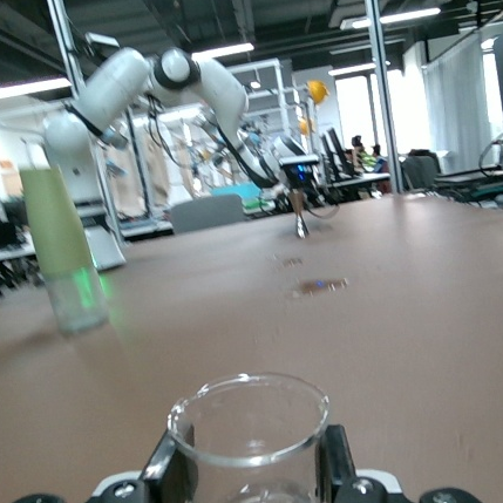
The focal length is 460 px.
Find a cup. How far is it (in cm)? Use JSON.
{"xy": [249, 433], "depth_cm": 16.8}
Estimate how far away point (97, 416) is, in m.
0.370
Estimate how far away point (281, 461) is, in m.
0.130
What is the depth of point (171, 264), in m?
1.126
